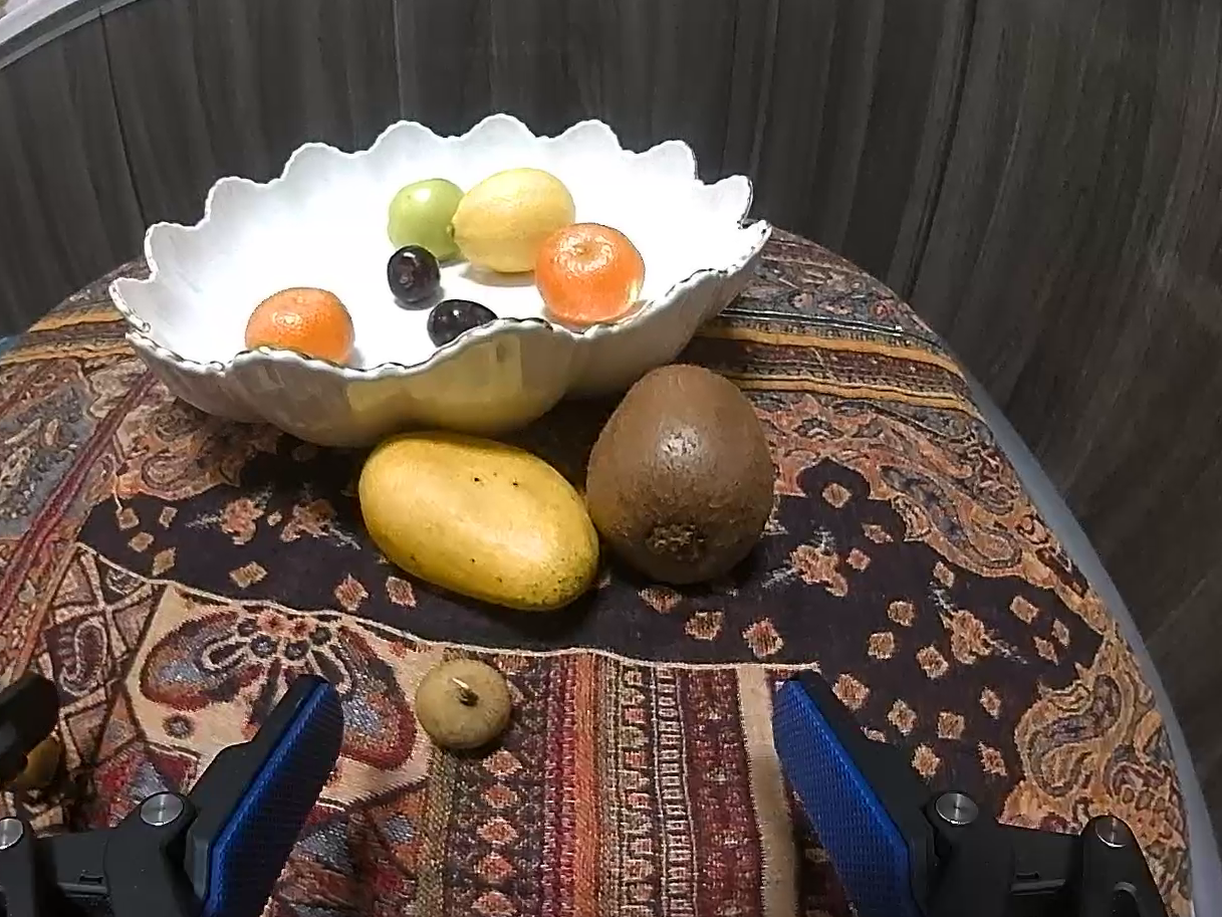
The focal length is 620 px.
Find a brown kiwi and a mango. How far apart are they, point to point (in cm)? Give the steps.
Brown kiwi: at (678, 472), depth ≈ 15.1 cm
Mango: at (477, 517), depth ≈ 16.1 cm
Gap across the image ≈ 5.2 cm
Depth gap = 16.1 - 15.1 = 1.0 cm
Distance = √(gap across the image² + depth gap²) = √(5.2² + 1.0²) = 5.3 cm
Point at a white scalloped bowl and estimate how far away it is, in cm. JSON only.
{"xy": [304, 227], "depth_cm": 31.3}
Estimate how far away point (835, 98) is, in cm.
45.1
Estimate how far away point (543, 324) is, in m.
0.153
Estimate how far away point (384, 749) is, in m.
0.144
